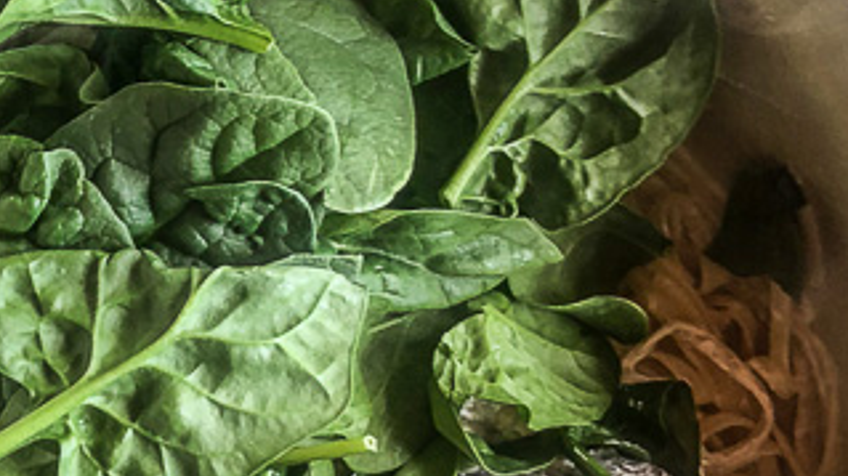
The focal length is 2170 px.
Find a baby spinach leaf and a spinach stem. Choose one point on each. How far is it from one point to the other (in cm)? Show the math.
Baby spinach leaf: at (160, 376), depth ≈ 42.0 cm
Spinach stem: at (65, 402), depth ≈ 42.1 cm
Gap in the image plane ≈ 1.9 cm
Depth gap = 42.1 - 42.0 = 0.1 cm
Total distance = sqrt(gap in the image plane^2 + depth gap^2) = sqrt(1.9^2 + 0.1^2) = 1.9 cm
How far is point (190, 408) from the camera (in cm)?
41.8
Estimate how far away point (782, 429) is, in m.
0.503
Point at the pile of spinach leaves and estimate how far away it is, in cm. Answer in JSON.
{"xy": [203, 394], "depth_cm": 41.7}
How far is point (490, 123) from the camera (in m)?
0.473
